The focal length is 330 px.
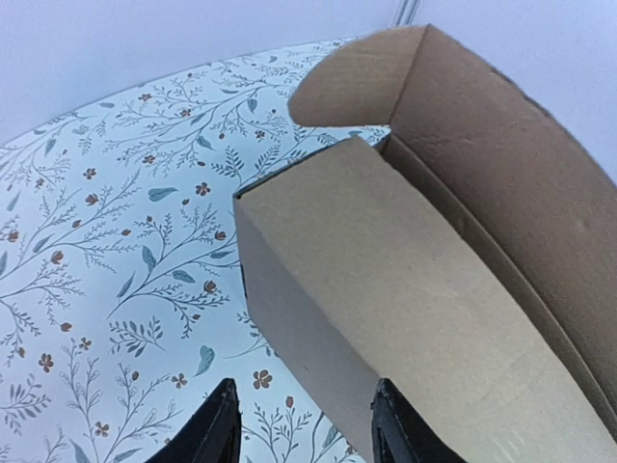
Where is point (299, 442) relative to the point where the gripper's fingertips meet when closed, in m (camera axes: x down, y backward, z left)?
(0.121, -0.133, 0.006)

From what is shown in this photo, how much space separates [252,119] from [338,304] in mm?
352

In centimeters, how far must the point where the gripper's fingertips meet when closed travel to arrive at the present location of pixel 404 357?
3.3

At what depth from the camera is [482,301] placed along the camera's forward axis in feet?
0.347

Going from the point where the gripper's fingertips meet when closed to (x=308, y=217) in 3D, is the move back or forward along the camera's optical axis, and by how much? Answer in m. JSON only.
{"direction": "forward", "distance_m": 0.025}

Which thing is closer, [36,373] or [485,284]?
[485,284]

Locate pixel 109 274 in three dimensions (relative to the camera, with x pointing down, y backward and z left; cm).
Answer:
(4.5, -26.8, 18.4)

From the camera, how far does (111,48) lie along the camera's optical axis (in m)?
0.343

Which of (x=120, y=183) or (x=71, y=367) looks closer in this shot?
(x=71, y=367)

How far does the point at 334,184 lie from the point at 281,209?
23 millimetres

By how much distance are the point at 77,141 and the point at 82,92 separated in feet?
0.275

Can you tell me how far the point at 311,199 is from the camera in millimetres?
121

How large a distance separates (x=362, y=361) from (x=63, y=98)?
1.591 feet

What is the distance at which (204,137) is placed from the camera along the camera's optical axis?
1.235ft

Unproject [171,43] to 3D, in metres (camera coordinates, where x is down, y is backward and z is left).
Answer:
(-0.263, -0.398, 0.194)

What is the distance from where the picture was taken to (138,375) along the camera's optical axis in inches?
9.00

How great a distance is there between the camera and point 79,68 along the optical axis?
33.3 cm

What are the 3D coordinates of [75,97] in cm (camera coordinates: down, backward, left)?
(-18.0, -35.9, 32.3)

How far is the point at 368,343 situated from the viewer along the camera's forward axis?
99 millimetres

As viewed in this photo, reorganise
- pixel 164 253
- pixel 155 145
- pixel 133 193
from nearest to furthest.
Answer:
pixel 164 253, pixel 133 193, pixel 155 145

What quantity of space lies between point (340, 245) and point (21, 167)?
1.407 feet

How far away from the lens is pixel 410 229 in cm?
11.7

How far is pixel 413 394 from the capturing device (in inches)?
3.58

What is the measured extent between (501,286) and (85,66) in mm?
495

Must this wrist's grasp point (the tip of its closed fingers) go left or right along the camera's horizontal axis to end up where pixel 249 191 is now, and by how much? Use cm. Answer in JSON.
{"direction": "left", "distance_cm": 2.2}

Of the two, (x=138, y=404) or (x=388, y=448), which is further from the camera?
(x=138, y=404)

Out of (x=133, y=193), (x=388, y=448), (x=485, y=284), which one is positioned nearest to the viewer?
(x=388, y=448)
